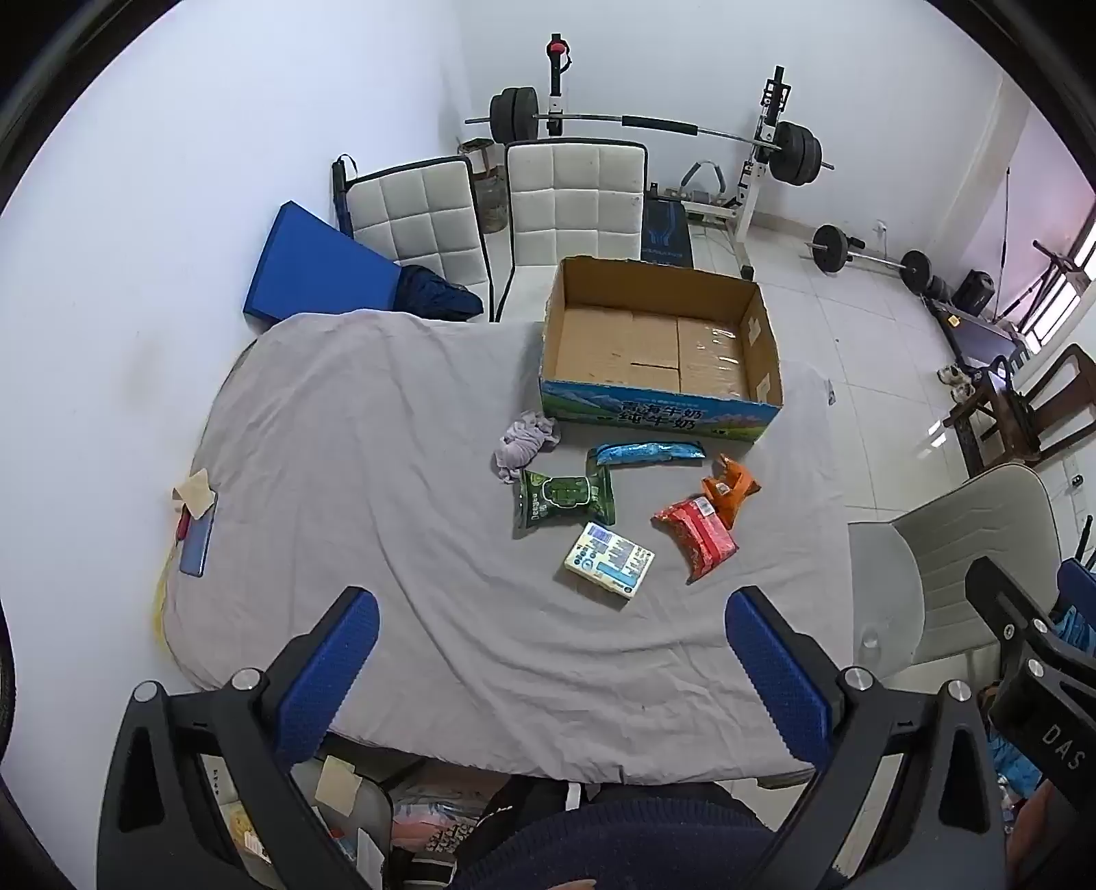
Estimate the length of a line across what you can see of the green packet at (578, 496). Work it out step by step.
True size ~ 12.8 cm
Endpoints: (517, 499), (613, 495)
Size in the image = sqrt((613 - 517)**2 + (499 - 495)**2) = 96 px
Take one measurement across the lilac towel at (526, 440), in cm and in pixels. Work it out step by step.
True size ~ 10.3 cm
Endpoints: (497, 467), (551, 419)
Size in the image = sqrt((551 - 497)**2 + (467 - 419)**2) = 72 px
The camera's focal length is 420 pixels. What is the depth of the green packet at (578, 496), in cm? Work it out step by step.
Distance = focal length * true size / size in the image = 420 * 12.8 / 96 = 56.0 cm
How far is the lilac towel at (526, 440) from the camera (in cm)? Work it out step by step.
Distance = focal length * true size / size in the image = 420 * 10.3 / 72 = 60.1 cm
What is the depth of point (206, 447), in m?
0.618
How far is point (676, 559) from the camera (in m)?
0.543
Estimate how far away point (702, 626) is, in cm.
50.0
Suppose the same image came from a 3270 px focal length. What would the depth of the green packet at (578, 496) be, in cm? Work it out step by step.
Distance = focal length * true size / size in the image = 3270 * 12.8 / 96 = 436.0 cm
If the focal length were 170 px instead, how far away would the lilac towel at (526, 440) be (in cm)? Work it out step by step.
Distance = focal length * true size / size in the image = 170 * 10.3 / 72 = 24.3 cm
